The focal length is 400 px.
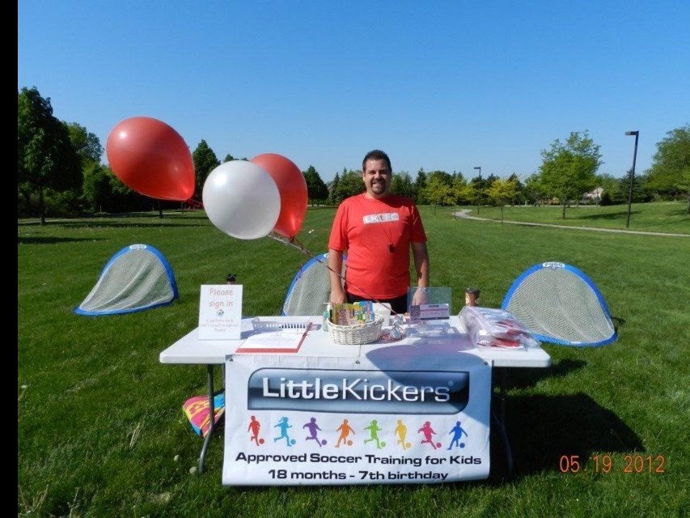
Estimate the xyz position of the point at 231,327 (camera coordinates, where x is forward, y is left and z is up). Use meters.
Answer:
(2.74, 0.77, -0.47)

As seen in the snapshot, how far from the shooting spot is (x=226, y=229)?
229cm

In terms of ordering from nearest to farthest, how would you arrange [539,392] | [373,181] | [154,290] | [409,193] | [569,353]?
1. [373,181]
2. [539,392]
3. [569,353]
4. [154,290]
5. [409,193]

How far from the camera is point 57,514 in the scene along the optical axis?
2360mm

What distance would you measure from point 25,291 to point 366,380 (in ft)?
27.6

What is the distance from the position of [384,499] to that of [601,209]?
48087 millimetres

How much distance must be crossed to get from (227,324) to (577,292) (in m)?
4.07

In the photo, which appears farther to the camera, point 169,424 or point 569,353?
point 569,353

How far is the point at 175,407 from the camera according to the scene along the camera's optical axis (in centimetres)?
349

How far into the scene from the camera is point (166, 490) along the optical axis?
2503 mm

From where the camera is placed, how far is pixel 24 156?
2451 cm

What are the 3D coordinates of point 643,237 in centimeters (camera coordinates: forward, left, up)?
(1828, -1426, 103)

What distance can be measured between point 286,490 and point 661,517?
216cm

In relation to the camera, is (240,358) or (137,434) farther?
(137,434)

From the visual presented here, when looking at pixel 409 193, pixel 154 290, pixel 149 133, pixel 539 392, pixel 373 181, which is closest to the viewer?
pixel 149 133

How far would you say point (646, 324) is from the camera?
5.32 meters

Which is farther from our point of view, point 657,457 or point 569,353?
point 569,353

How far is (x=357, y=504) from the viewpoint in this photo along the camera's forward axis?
7.51 feet

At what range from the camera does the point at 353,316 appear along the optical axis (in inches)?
102

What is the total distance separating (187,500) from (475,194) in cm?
4907

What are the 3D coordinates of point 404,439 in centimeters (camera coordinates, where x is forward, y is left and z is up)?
(241, -37, -110)

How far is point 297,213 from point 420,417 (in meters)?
1.60

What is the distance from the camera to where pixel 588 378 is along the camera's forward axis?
3.76m
